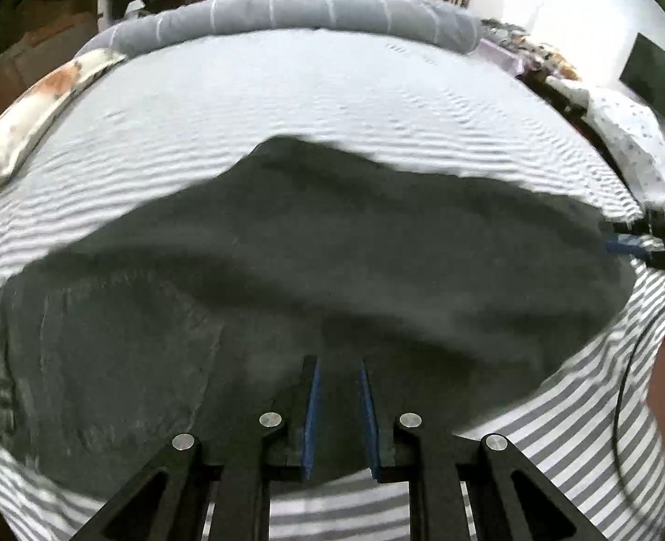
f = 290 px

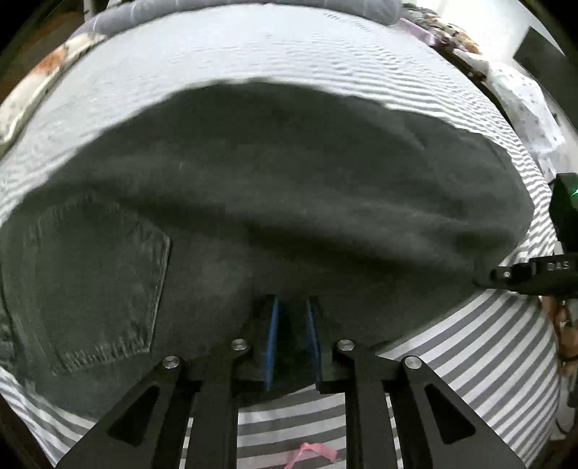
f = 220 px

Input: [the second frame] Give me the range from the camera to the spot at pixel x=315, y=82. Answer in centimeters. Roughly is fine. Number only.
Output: 20
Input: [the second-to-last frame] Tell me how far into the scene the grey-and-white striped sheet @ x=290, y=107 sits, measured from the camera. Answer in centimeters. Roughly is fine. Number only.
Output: 31
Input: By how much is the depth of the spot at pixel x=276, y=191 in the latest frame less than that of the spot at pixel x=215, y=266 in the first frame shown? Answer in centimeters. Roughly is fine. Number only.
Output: 4
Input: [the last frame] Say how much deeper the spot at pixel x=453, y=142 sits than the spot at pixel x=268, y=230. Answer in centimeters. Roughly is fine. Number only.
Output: 7
